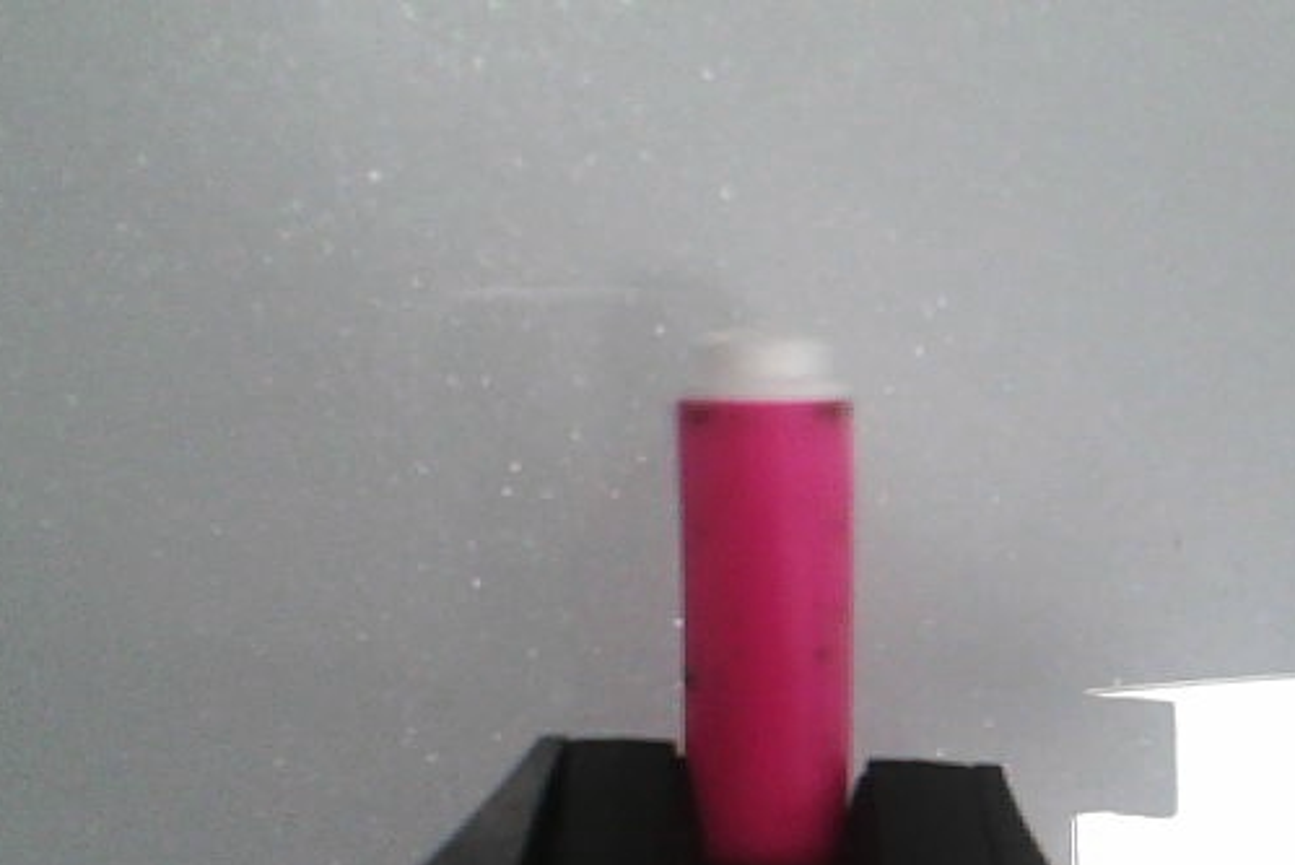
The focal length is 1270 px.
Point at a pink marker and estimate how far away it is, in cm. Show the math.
Pixel: (766, 627)
Edges: (696, 794), (844, 794)
Size in pixels = 844 - 696 = 148 px
Actual size ≈ 1.3 cm
Depth = focal length × actual size / size in pixels = 1270 × 1.3 / 148 = 11.2 cm
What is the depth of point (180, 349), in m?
0.116
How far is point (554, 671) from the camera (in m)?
0.123
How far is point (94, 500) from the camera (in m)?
0.118
